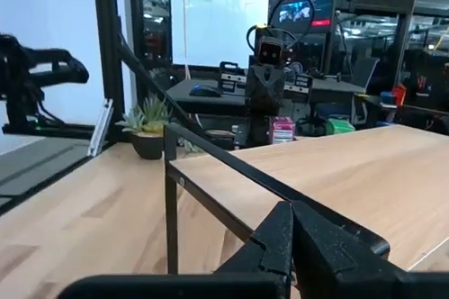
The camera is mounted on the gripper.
Along the approach direction, how far must the gripper still advance to reach the black frame rail at x=235, y=162? Roughly is fine.
=> about 6 cm
How far does the black frame rail at x=235, y=162 sit to either side of the jaws? Roughly is fine.
=> left 3 cm
